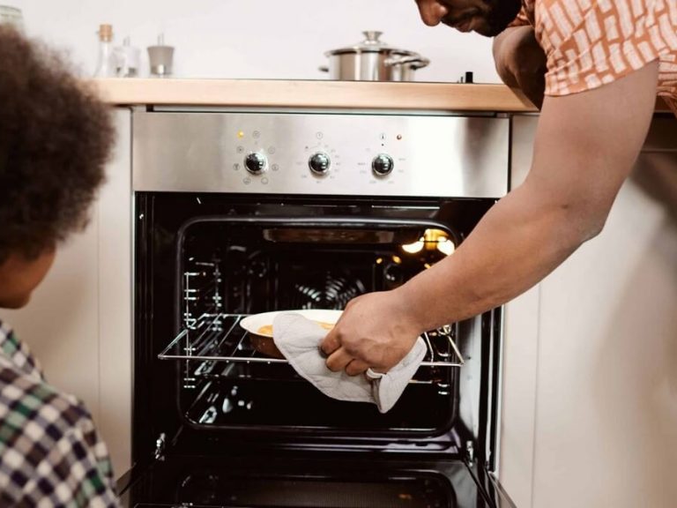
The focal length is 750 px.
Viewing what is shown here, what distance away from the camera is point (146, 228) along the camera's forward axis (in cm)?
112

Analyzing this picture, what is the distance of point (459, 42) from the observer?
5.74ft

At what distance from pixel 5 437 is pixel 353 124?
27.4 inches

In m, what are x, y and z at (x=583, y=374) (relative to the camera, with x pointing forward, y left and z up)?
(1.12, -0.36, -0.18)

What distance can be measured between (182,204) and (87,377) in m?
0.29

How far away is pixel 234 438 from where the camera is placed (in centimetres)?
115

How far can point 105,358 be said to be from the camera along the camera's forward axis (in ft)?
3.66

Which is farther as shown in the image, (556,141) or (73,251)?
(73,251)

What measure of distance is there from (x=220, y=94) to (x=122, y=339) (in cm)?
39

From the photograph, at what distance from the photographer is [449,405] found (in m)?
1.13

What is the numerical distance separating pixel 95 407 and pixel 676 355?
2.86 ft

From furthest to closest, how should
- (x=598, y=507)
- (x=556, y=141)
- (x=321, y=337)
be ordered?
(x=598, y=507) > (x=321, y=337) > (x=556, y=141)

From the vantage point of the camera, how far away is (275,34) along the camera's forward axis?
1.75 metres

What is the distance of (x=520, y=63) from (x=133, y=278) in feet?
2.08

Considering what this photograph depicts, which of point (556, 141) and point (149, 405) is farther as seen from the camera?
point (149, 405)

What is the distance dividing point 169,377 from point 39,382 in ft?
1.93

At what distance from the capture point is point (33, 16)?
5.80 ft

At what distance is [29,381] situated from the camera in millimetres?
540

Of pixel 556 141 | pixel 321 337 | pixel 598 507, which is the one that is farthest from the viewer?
pixel 598 507

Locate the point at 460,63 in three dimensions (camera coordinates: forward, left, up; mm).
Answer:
(1751, -283, 443)

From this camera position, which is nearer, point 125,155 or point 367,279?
point 125,155

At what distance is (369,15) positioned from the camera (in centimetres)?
174

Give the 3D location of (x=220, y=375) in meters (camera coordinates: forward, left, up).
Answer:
(1.17, 0.18, -0.19)
